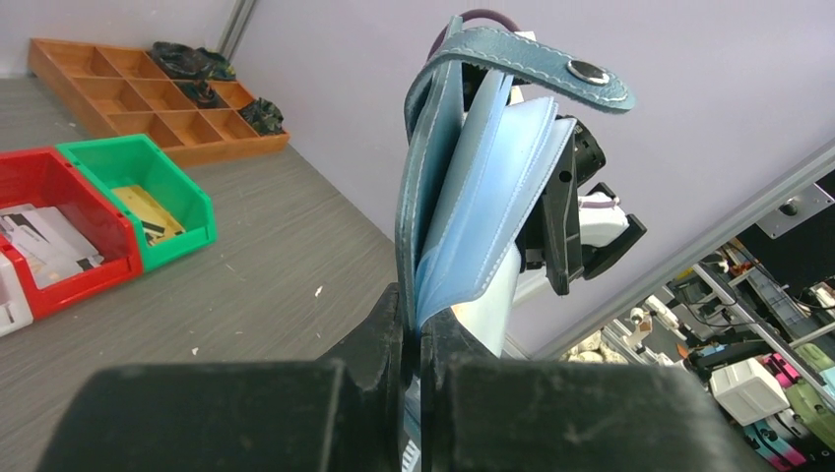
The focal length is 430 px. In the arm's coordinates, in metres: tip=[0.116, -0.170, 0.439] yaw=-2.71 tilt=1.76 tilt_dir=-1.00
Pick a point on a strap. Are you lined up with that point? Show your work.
Strap: at (541, 71)
Going straight down, the gripper lands at: (410, 289)
Error right in the picture ≈ -0.019 m, after correcting for the viewing angle (in raw pixels, the point is right of the landing spot)
Error up in the picture ≈ -0.009 m, after correcting for the viewing angle (in raw pixels, the point is above the landing spot)
Picture right, in the arm's axes = (cos(yaw), sin(yaw)) = (cos(-2.71), sin(-2.71)) = (-0.908, -0.418)
Picture up, in the arm's axes = (-sin(yaw), cos(yaw)) = (0.418, -0.908)
Move = error right × picture right + error up × picture up = -0.019 × (-0.908, -0.418) + (-0.009) × (0.418, -0.908) = (0.013, 0.016) m
Target = tip + move = (0.116, -0.170) + (0.013, 0.016) = (0.129, -0.154) m
Distance to move = √(0.013² + 0.016²) = 0.021 m
Lined up (within 0.02 m)? 0.021 ≥ 0.02, so no
